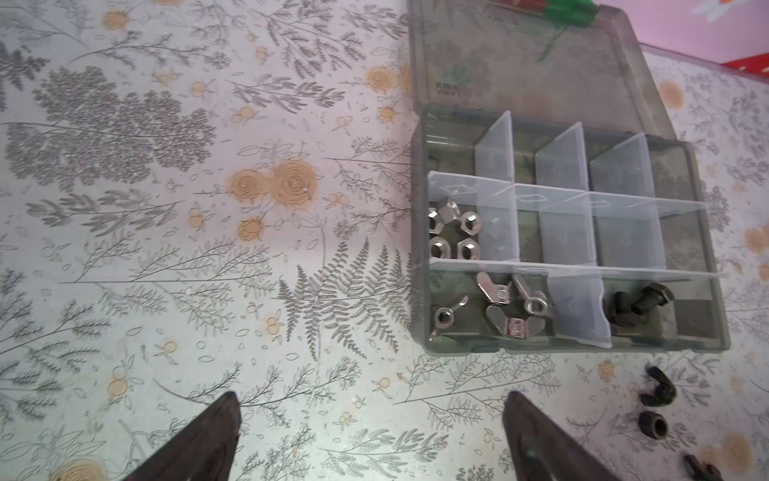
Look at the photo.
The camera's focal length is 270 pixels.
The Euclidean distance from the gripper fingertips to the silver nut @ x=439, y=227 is 19 centimeters.
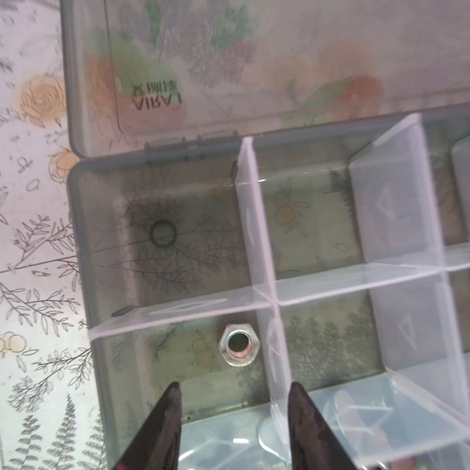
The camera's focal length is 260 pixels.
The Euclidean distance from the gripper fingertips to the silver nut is 6 centimeters.
